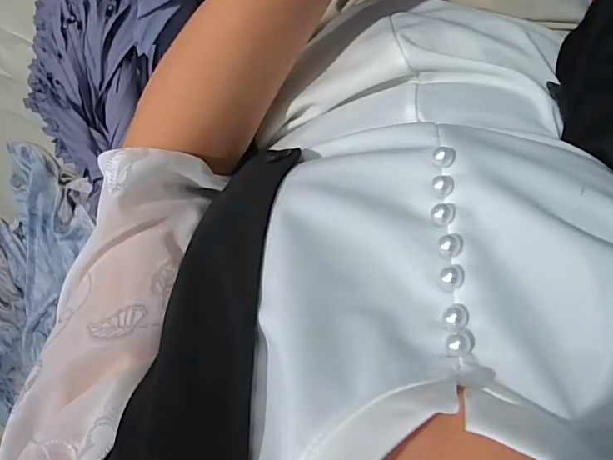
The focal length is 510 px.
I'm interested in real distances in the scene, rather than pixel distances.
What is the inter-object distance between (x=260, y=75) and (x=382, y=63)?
0.243ft

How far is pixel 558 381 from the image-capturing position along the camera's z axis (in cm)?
16.5

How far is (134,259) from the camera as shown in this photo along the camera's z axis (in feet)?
0.878

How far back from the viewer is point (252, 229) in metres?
0.228

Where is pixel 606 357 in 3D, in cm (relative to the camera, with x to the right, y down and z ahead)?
(10.8, 5.0, 16.1)

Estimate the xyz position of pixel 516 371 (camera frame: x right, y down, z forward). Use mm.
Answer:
(75, 54, 172)

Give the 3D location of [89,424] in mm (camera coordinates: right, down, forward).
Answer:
(-96, 86, 199)

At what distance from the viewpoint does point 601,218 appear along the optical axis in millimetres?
194

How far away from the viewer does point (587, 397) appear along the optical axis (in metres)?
0.159

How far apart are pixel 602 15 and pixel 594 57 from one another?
2.20 inches

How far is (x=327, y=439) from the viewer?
0.527ft

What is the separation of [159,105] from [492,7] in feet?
0.793

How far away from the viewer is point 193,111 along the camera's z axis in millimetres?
289

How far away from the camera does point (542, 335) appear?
0.174 metres

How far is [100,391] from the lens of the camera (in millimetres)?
210

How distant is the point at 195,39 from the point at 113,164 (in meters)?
0.091
